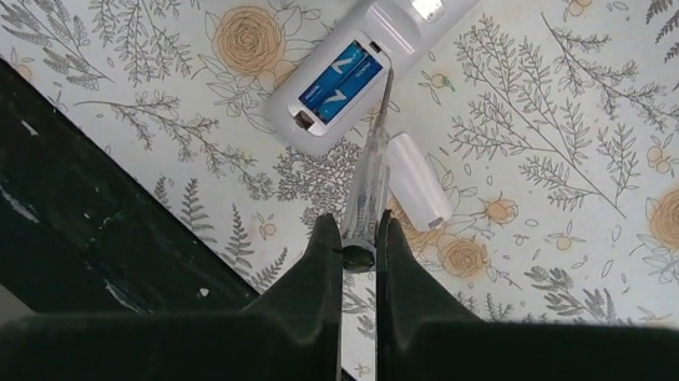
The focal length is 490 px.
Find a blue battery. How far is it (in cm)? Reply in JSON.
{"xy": [349, 60], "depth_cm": 26.5}
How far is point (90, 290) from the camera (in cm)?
32.4
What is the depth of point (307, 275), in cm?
9.7
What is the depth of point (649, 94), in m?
0.29
